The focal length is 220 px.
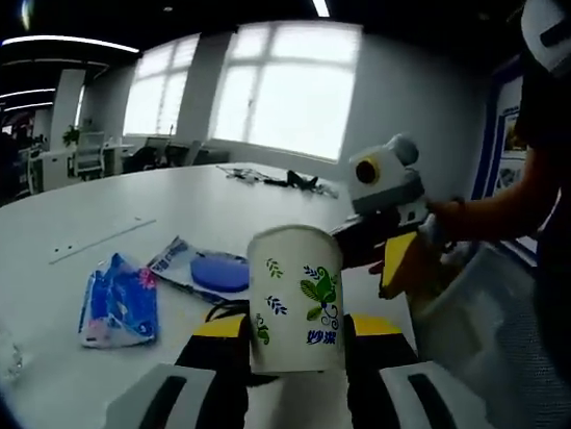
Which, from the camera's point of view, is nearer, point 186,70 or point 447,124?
point 447,124

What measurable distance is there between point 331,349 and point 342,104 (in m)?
2.460

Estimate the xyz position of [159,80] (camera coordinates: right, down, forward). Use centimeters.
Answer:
(-218.8, -234.3, 284.7)

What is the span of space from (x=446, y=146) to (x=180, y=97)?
3649 mm

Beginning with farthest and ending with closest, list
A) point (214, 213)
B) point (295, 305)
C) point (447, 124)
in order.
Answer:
point (447, 124) > point (214, 213) > point (295, 305)

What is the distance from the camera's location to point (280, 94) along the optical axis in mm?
2331

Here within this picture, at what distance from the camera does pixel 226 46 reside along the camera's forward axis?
7.652 feet

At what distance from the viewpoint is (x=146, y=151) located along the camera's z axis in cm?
217.0

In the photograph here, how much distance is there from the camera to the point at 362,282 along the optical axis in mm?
382

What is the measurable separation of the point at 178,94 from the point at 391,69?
300.2cm

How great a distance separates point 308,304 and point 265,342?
2.9 centimetres

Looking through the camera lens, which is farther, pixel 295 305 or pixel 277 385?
pixel 277 385

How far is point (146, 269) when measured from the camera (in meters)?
0.269

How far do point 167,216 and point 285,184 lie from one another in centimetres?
74.1

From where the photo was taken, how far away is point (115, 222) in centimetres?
40.7

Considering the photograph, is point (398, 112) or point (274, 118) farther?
point (274, 118)

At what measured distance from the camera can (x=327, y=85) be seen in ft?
6.972

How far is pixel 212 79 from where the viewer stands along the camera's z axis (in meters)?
2.506

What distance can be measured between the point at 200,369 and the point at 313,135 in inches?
97.03

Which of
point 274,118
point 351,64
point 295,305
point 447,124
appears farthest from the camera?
point 274,118

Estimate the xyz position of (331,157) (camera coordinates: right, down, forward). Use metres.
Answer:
(0.494, -0.617, 2.308)

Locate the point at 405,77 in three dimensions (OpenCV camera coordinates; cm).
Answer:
(127.8, -150.4, 179.4)

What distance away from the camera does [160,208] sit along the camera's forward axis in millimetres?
541
